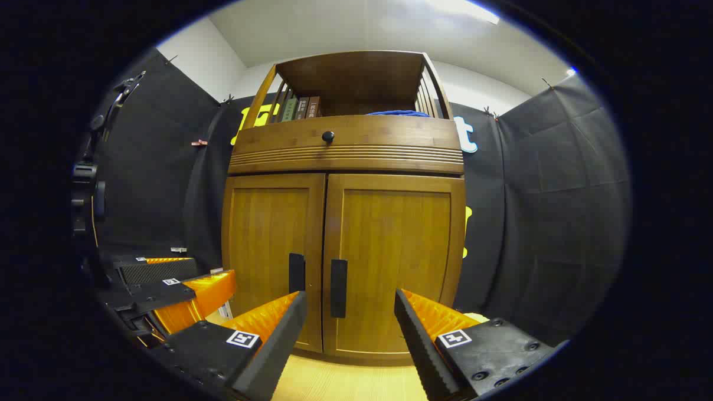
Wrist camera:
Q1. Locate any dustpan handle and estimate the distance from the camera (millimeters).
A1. The camera can't see the dustpan handle from here.

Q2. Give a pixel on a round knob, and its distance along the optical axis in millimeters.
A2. (327, 136), 354 millimeters

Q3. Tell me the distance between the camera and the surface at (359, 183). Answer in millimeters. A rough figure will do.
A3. Around 353 millimeters

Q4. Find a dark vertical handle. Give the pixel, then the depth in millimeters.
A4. (296, 272), 310 millimeters

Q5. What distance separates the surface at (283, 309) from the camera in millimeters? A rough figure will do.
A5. Around 105 millimeters

